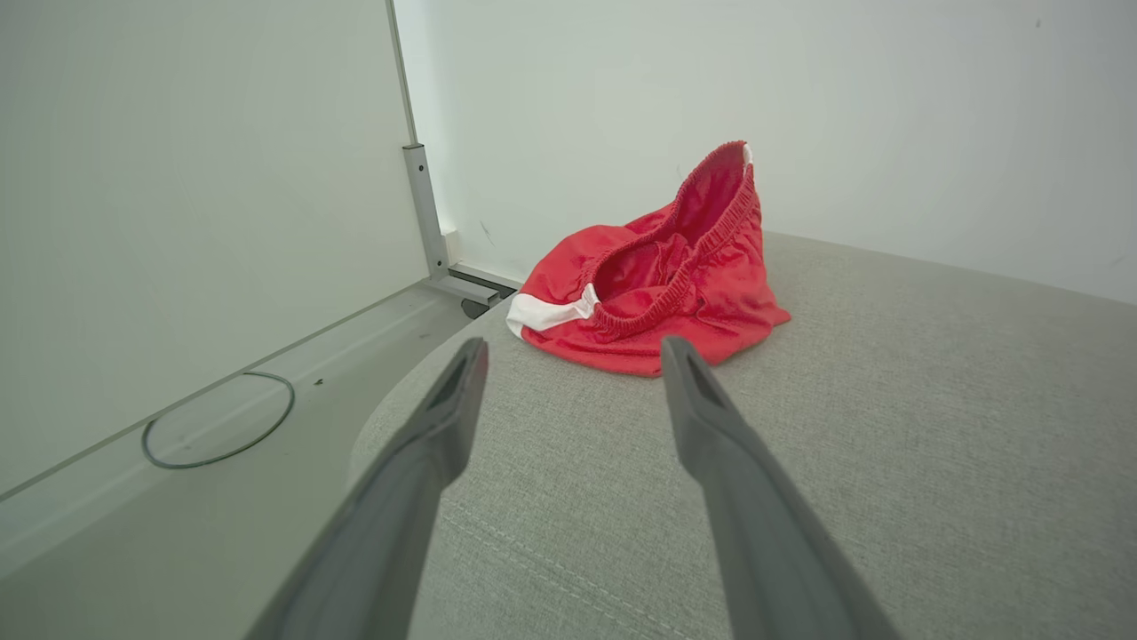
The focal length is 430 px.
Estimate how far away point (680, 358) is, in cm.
9.7
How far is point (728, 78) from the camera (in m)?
0.61
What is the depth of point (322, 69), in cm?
70.0
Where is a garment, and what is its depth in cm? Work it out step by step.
Location: (653, 278)
Opposite edges: (554, 353), (761, 231)
Apparent size = sqrt((761 - 554)^2 + (353 - 231)^2) = 240 px
Physical size ≈ 18.6 cm
Distance from the camera = focal length * physical size / apparent size = 430 * 18.6 / 240 = 33.3 cm
